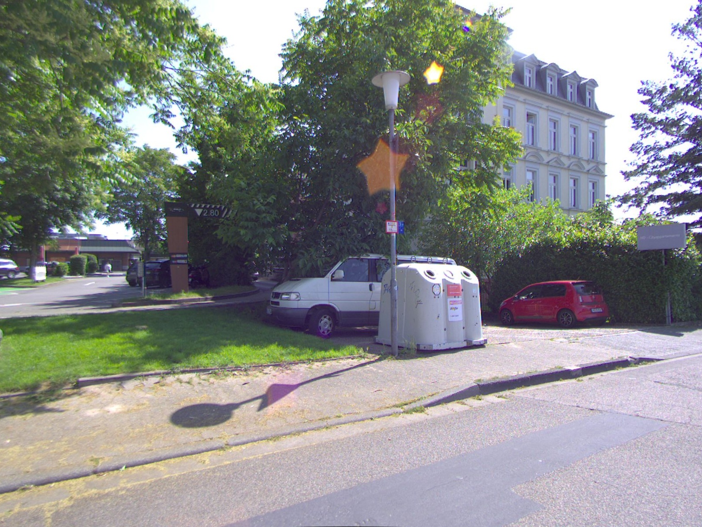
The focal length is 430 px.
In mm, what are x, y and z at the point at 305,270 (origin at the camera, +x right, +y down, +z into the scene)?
(-1002, 140, 9528)

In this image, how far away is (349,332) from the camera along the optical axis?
9.21 metres

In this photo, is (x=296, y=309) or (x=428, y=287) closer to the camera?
(x=428, y=287)

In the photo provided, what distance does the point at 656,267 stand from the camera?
13.2 metres

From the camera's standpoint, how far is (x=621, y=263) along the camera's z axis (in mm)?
13972

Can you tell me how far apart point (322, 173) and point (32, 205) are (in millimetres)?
28850

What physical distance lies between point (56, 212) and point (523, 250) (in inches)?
1159

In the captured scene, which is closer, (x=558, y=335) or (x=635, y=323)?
(x=558, y=335)

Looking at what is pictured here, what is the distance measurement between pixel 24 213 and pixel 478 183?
2921 cm

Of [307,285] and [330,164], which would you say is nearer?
[307,285]

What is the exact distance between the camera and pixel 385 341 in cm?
826

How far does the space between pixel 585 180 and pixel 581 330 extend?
83.4 ft

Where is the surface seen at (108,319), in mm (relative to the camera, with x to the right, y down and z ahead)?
(-4370, 973, 7768)

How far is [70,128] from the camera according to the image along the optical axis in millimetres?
5031

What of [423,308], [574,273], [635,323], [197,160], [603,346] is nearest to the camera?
[423,308]

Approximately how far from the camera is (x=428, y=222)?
1885cm

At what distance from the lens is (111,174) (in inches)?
224

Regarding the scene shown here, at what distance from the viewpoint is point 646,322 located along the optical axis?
12.7 m

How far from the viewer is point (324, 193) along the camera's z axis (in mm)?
11276

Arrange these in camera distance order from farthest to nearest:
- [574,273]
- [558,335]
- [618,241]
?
[574,273]
[618,241]
[558,335]

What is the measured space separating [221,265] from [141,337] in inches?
652

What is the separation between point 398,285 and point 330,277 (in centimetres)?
185

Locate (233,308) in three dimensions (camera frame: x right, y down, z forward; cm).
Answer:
(-296, 109, 1088)
